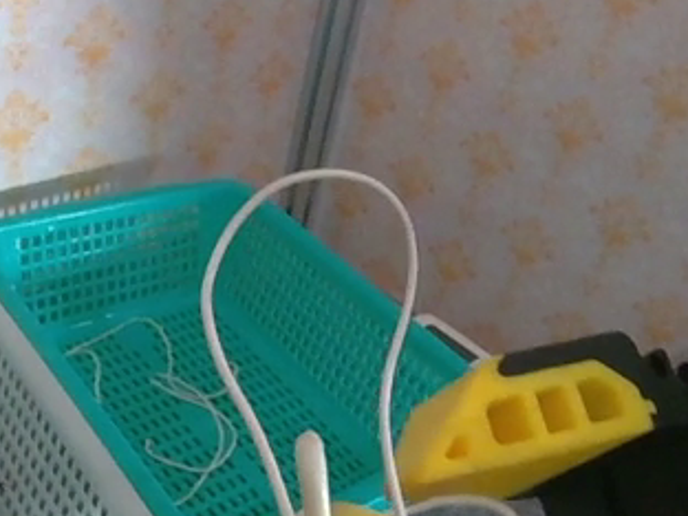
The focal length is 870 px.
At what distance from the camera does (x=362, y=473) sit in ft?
2.160

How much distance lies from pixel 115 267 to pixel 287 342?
160 mm

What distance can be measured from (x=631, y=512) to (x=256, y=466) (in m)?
0.442

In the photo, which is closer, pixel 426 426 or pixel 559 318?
pixel 426 426

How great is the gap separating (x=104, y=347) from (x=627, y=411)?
572 mm

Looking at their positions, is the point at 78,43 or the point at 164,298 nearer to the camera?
the point at 78,43

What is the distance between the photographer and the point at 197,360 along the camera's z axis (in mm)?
723

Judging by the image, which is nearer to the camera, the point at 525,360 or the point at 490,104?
the point at 525,360

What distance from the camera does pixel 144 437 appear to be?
639 millimetres

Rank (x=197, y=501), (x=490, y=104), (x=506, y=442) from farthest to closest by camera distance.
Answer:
(x=490, y=104) > (x=197, y=501) > (x=506, y=442)

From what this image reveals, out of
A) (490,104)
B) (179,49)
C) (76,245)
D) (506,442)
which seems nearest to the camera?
(506,442)

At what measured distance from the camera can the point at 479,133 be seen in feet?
2.729

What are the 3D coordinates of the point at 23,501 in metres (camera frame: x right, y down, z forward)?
(-0.198, 0.150, 0.529)

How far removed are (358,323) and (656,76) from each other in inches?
12.38

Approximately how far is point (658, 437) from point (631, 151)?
0.559 metres

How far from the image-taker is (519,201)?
826 millimetres

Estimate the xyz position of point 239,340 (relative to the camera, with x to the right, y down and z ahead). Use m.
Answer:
(-0.092, 0.072, 0.759)

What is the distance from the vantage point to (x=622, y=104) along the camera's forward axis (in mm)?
734

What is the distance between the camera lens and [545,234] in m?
0.818

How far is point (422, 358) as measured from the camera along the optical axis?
648mm

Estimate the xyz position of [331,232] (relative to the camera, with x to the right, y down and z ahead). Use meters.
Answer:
(-0.014, -0.029, 0.999)

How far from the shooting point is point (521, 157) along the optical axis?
2.660 feet

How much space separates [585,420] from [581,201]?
2.003 feet
